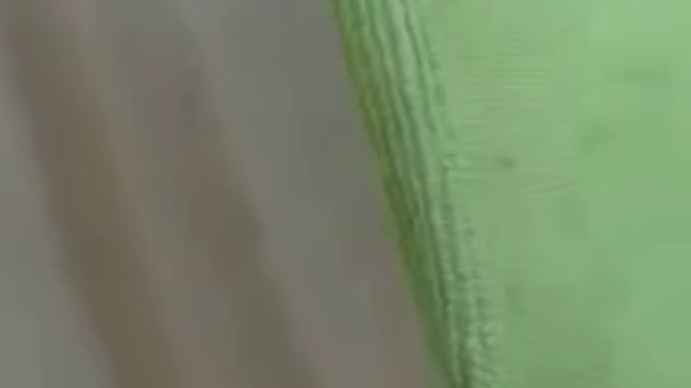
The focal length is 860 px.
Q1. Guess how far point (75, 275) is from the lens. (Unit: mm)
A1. Point (75, 275) sits about 330 mm away.

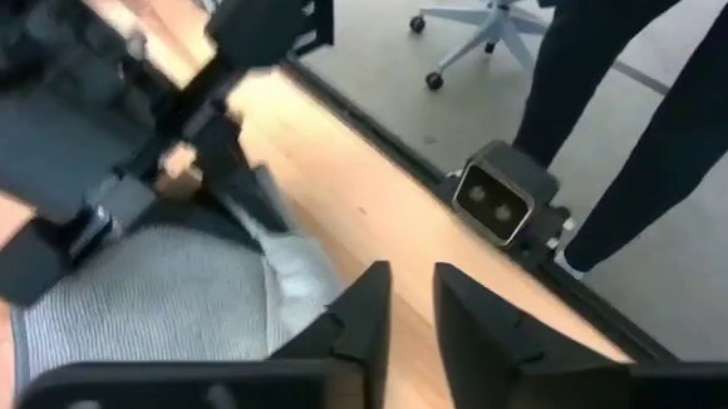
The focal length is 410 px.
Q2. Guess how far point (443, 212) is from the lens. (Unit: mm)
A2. Point (443, 212) sits about 262 mm away.

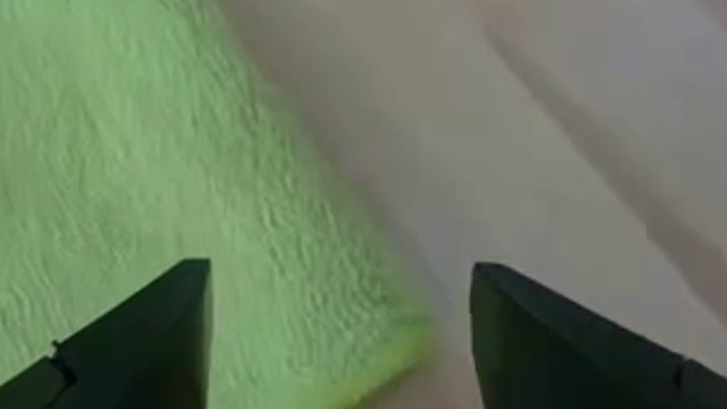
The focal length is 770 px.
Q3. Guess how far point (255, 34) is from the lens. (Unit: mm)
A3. Point (255, 34) sits about 182 mm away.

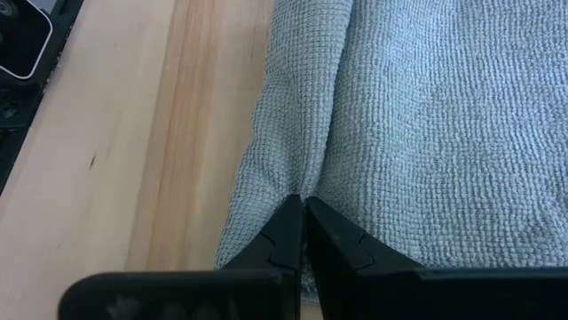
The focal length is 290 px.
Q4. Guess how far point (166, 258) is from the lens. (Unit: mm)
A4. Point (166, 258) sits about 118 mm away.

